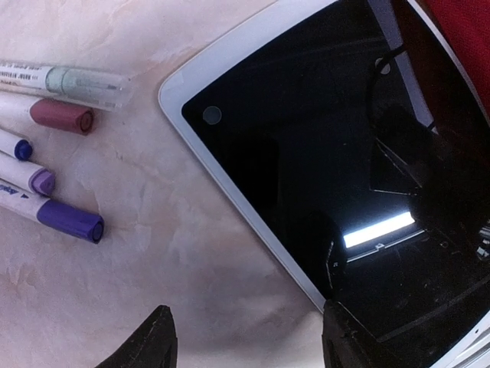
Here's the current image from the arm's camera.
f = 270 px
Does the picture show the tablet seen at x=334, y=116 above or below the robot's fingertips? above
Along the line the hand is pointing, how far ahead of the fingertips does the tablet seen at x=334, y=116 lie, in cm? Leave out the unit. 3
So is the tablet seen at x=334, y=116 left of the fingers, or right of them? right
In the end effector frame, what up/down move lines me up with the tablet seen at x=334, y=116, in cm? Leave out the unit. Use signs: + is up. 7
